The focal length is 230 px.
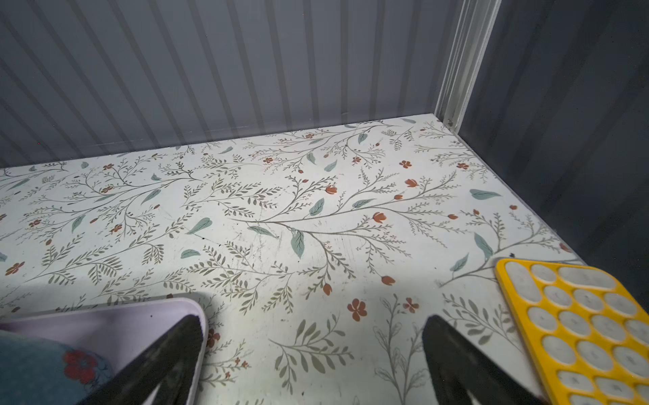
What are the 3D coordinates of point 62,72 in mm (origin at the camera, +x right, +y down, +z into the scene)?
(-428, -200, 387)

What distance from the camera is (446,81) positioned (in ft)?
1.360

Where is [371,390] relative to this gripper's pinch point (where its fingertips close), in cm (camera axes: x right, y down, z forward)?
(4.3, 7.6, 6.5)

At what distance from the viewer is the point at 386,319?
7.46 inches

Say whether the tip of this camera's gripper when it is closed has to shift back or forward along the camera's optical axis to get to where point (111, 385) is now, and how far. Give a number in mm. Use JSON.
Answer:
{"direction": "back", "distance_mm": 34}

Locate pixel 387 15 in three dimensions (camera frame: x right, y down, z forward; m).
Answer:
(0.118, -0.267, 0.356)

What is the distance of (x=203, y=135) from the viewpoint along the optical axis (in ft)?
1.549

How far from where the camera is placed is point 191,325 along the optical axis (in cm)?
8.7

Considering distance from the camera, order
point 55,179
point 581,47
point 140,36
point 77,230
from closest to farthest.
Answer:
point 581,47 < point 77,230 < point 140,36 < point 55,179

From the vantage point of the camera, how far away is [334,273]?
22.3 cm

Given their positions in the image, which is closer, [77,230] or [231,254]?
[231,254]

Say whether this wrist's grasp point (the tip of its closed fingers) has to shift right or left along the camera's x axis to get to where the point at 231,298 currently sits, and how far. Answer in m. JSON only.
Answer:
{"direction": "left", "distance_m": 0.076}

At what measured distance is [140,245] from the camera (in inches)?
10.79

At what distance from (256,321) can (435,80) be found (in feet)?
1.536

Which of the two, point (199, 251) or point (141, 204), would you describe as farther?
point (141, 204)

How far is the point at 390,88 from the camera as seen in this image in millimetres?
428

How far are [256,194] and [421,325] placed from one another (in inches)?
9.27

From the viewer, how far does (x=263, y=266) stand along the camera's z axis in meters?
0.237

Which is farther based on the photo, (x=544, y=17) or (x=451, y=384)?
(x=544, y=17)

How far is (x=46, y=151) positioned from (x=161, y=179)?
34.5cm

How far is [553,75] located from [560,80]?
0.012 meters

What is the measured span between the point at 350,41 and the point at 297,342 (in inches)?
16.07

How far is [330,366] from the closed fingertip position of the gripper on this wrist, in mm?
104

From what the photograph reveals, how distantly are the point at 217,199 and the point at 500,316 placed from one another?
32.7cm

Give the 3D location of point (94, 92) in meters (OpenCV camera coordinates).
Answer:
(-0.395, -0.178, 0.410)

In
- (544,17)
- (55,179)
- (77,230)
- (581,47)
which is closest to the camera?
(581,47)

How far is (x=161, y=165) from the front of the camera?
39.5 centimetres
